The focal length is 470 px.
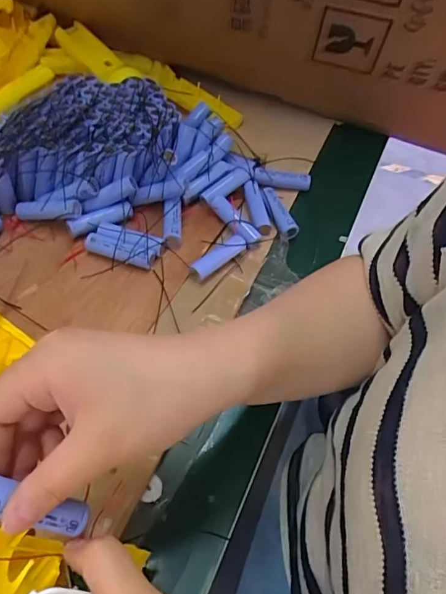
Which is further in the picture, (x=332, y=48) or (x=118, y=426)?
(x=332, y=48)

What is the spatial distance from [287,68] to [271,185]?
156 millimetres

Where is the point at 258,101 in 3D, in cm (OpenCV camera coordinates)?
(5.0, -27.0, 66.3)

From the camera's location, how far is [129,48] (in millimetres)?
624

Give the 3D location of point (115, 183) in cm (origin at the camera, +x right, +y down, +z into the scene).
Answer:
(-10.4, -10.9, 46.3)

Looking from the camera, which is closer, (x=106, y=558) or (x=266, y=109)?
(x=106, y=558)

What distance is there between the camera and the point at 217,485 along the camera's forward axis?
1.348 feet

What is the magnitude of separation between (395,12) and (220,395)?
1.449 feet

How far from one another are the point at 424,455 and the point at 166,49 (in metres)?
0.566

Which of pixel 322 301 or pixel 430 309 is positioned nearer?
pixel 430 309

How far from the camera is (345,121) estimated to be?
2.074ft

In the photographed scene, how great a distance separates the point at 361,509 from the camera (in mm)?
250

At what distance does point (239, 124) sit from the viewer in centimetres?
62.4

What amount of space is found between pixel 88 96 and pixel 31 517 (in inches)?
17.22

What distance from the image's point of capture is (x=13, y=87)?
0.512 metres

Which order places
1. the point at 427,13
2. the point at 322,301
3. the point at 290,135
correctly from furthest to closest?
1. the point at 290,135
2. the point at 427,13
3. the point at 322,301

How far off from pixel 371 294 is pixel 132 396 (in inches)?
7.72

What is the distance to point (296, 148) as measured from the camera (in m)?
0.623

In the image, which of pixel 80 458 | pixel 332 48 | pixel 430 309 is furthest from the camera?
pixel 332 48

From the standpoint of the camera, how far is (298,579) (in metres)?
0.382

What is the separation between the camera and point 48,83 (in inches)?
21.24

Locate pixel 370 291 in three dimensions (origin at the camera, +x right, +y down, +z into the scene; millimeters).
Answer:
(105, -4, 339)

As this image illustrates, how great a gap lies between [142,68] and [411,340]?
0.571 m
